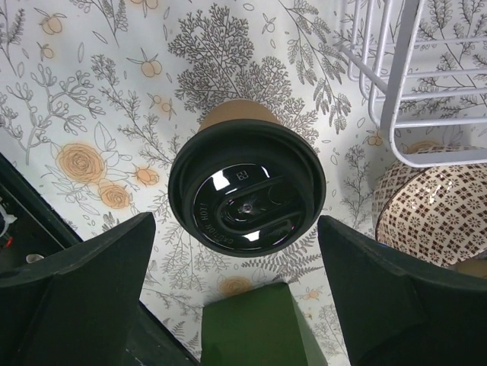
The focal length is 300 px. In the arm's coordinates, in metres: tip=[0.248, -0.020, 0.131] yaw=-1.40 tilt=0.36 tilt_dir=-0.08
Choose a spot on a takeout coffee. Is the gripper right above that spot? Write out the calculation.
Takeout coffee: pixel (247, 191)
Where the gripper would land: (233, 208)
Error right in the picture ≈ 0.008 m
Error up in the picture ≈ 0.011 m
Picture right, in the arm's axes = (cos(yaw), sin(yaw)) = (cos(-1.40), sin(-1.40)) = (0.170, -0.985)
Picture up, in the arm's axes = (-sin(yaw), cos(yaw)) = (0.985, 0.170)
Move = error right · picture right + error up · picture up = 0.008 · (0.170, -0.985) + 0.011 · (0.985, 0.170) = (0.012, -0.006) m
New position = tip + move = (0.248, -0.020) + (0.012, -0.006) = (0.260, -0.026) m
Distance to move = √(0.012² + (-0.006)²) = 0.013 m
Lined up (within 0.02 m)? 0.013 < 0.02, so yes
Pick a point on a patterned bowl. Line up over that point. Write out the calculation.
Patterned bowl: pixel (426, 207)
Where the gripper would land: (233, 208)
Error right in the picture ≈ 0.191 m
Error up in the picture ≈ -0.069 m
Picture right, in the arm's axes = (cos(yaw), sin(yaw)) = (cos(-1.40), sin(-1.40)) = (0.170, -0.985)
Picture up, in the arm's axes = (-sin(yaw), cos(yaw)) = (0.985, 0.170)
Move = error right · picture right + error up · picture up = 0.191 · (0.170, -0.985) + (-0.069) · (0.985, 0.170) = (-0.035, -0.200) m
New position = tip + move = (0.248, -0.020) + (-0.035, -0.200) = (0.213, -0.220) m
Distance to move = √((-0.035)² + (-0.200)²) = 0.203 m
Lined up before the move (within 0.02 m)? 0.203 ≥ 0.02, so no
